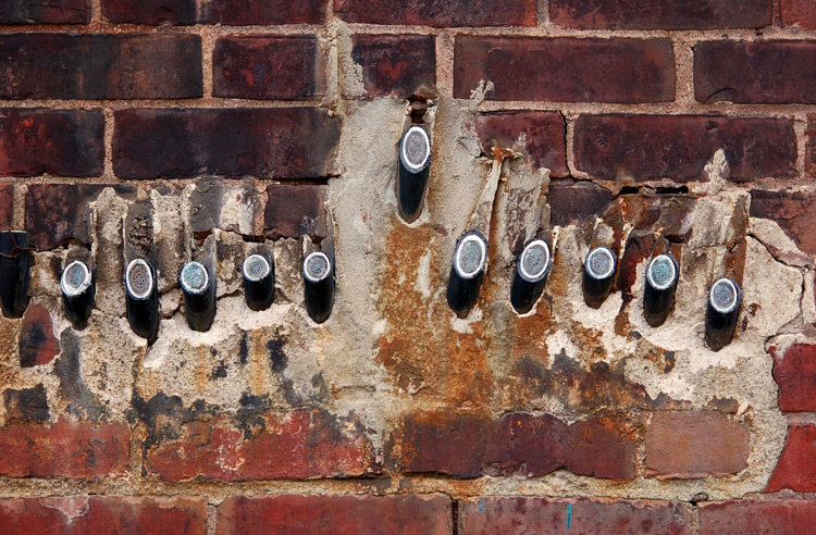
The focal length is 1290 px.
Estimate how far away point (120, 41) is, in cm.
113.0
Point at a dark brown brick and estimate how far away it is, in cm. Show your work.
Pixel: (264, 450)
Edge pixels: (147, 457), (371, 446)
Size in the image = √((371 − 147)² + (457 − 446)²) = 224 px
Actual size ≈ 19.5 cm
Depth = focal length × actual size / size in the image = 1290 × 19.5 / 224 = 112.3 cm
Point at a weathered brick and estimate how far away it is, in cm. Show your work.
Pixel: (512, 445)
Edge pixels: (399, 440), (634, 451)
Size in the image = √((634 − 399)² + (451 − 440)²) = 235 px
Actual size ≈ 20.5 cm
Depth = focal length × actual size / size in the image = 1290 × 20.5 / 235 = 112.5 cm
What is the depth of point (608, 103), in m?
1.130
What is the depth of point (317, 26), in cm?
112.9
